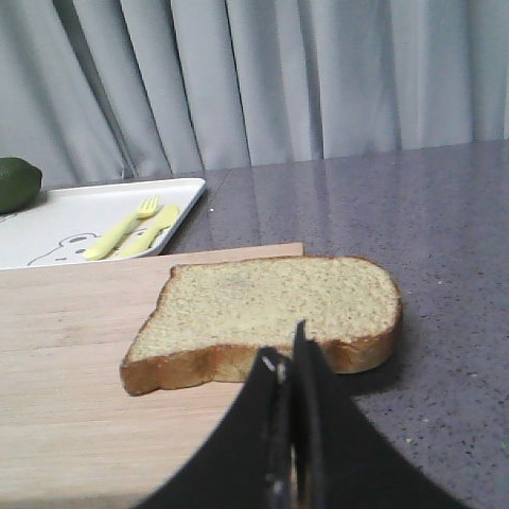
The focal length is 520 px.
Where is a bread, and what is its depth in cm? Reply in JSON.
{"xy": [217, 312], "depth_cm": 29.0}
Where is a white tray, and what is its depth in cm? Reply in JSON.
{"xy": [48, 233], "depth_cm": 56.0}
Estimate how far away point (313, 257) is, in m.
0.34
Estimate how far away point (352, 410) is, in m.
0.08
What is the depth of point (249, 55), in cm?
70.4
